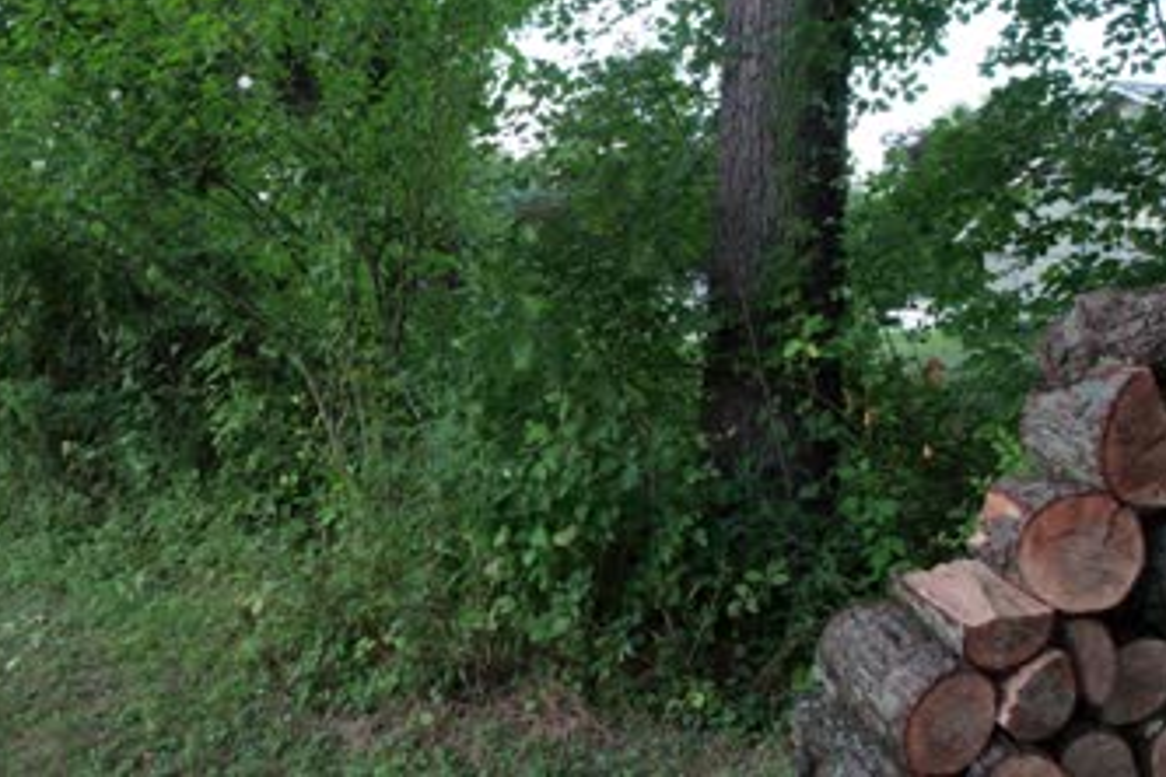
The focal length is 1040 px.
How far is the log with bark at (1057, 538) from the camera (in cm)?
232.2
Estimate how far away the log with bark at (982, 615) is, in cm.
230.6
